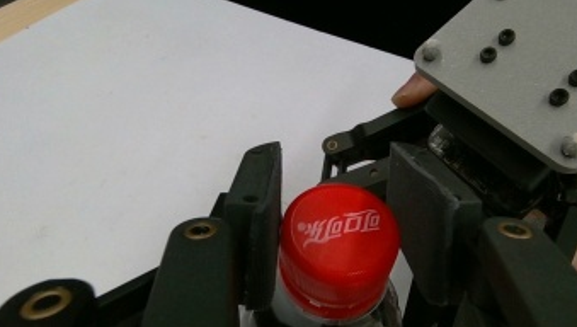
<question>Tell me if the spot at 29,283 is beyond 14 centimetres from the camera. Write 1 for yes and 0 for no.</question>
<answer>1</answer>
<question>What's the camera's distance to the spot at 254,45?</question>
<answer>46.6 centimetres</answer>
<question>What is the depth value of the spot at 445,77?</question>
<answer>11.6 centimetres</answer>
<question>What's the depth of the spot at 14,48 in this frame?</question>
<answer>41.5 centimetres</answer>
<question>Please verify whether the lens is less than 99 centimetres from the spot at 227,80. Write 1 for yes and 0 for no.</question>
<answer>1</answer>
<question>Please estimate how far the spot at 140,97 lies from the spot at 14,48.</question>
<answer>15.6 centimetres</answer>
